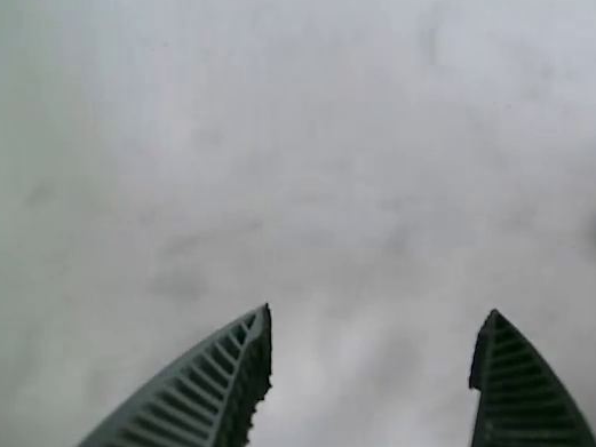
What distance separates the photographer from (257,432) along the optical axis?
0.445 ft

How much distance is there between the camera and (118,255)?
0.133 meters

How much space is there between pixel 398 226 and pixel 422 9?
51 millimetres

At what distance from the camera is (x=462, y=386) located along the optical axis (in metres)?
0.131

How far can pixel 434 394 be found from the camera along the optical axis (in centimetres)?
13.2

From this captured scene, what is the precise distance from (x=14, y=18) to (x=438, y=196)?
0.372 ft

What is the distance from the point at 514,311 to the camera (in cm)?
12.9

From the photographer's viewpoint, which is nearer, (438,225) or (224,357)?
(224,357)

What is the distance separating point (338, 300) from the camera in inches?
5.15

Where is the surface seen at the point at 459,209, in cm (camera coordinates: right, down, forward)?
(3.9, -0.3, 12.7)

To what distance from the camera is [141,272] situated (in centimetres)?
13.3

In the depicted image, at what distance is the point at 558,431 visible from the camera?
88mm

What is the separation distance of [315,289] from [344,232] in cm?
1.6

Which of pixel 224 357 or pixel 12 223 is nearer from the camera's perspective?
pixel 224 357

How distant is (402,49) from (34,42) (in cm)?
9.0

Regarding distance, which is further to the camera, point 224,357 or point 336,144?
point 336,144

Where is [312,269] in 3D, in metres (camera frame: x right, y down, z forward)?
(0.004, 0.011, 0.130)

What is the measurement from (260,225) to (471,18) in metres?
0.069

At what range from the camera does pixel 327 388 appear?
5.25 inches

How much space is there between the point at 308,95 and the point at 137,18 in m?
0.045

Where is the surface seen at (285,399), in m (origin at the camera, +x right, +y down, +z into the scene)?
(-0.003, 0.045, 0.134)
